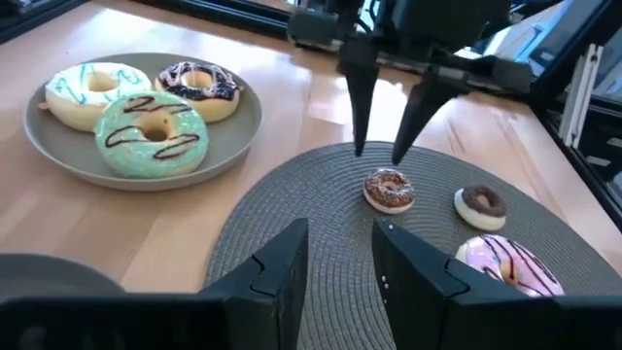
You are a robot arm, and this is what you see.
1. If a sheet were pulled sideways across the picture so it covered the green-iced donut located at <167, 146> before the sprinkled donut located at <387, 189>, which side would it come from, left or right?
left
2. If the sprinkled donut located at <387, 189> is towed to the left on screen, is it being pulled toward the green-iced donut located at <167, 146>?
yes
